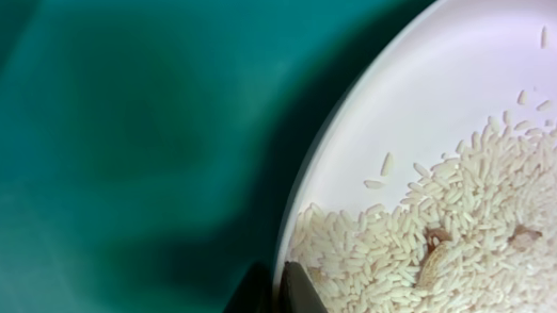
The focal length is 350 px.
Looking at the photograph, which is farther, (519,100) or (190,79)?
(519,100)

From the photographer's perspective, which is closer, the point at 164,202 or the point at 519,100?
the point at 164,202

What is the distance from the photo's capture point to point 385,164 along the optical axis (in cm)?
11.3

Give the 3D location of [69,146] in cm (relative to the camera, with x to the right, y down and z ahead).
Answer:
(-5.4, -0.3, 8.8)

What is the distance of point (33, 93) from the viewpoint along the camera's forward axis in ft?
0.273

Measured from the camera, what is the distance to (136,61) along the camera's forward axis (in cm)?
8.9

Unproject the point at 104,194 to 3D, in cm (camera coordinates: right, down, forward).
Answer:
(-4.7, 1.0, 9.2)

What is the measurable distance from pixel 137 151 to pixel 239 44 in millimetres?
41

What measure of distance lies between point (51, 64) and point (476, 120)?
0.132 meters

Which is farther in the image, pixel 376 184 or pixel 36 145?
pixel 376 184

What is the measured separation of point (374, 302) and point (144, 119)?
0.094 metres

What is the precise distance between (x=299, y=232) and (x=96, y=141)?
6.3 centimetres

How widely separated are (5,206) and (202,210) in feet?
0.161

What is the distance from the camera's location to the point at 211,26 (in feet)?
0.309

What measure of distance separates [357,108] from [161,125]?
5.7cm

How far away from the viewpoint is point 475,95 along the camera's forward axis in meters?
0.119

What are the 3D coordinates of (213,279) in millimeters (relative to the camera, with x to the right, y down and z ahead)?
(-20, 38, 106)

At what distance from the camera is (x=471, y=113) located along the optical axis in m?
0.120

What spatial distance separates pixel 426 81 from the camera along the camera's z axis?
0.111 m

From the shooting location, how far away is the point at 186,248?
10.2 cm

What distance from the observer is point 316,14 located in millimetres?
102
